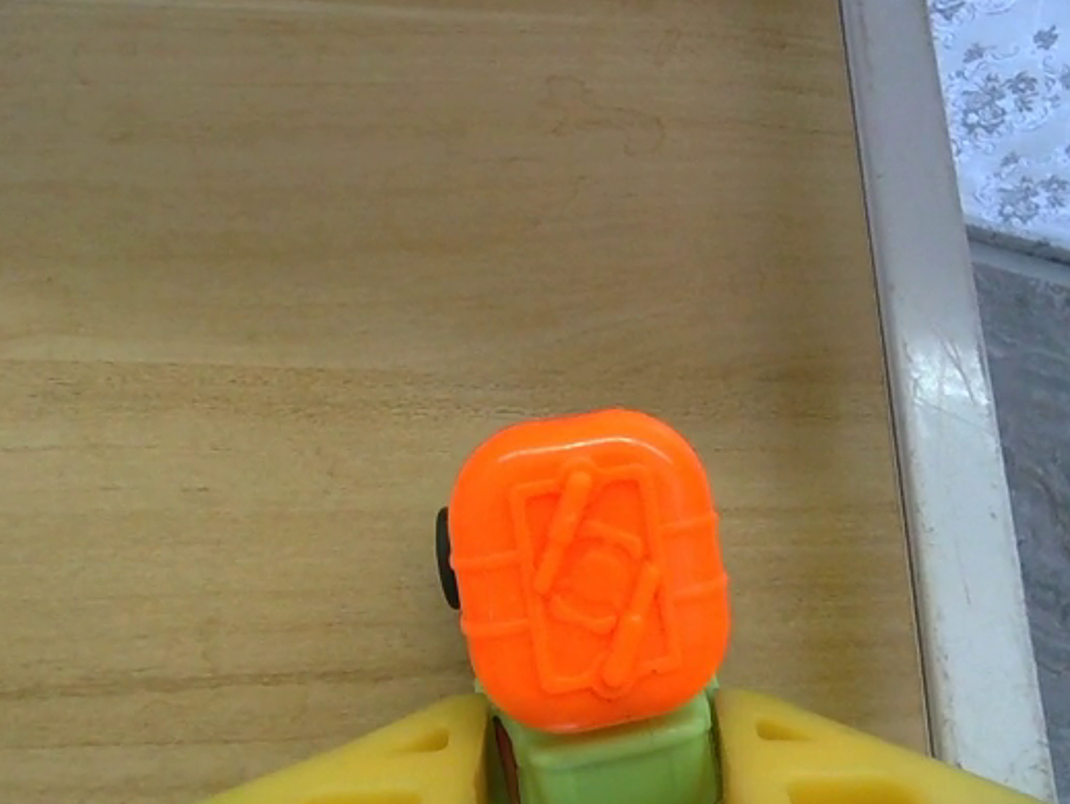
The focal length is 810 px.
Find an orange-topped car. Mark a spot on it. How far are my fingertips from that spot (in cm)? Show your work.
Where the fingertips would meet: pixel (602, 736), depth ≈ 9.3 cm
Orange-topped car: pixel (579, 538), depth ≈ 7.4 cm
Ahead = object depth − fingertip depth = 7.4 − 9.3 = -1.9 cm
Right of the fingertips ≈ -0.2 cm
Down from the fingertips ≈ -2.6 cm
Distance = √(ahead² + right² + down²) = √((-1.9)² + (-0.2)² + (-2.6)²) = 3.2 cm
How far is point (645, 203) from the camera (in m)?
0.134
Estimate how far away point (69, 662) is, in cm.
10.5
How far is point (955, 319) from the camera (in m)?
0.103
